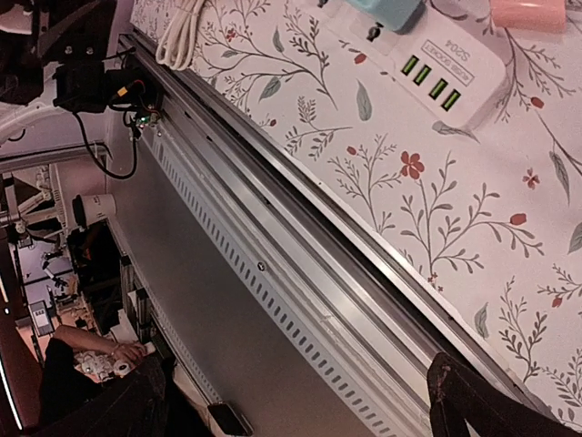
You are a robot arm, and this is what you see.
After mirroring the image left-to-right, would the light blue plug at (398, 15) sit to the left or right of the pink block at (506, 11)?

right

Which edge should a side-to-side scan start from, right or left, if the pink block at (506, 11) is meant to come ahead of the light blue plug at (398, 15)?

right

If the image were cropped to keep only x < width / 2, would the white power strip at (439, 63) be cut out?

yes

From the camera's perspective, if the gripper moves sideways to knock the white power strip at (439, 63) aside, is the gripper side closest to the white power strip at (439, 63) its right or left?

right

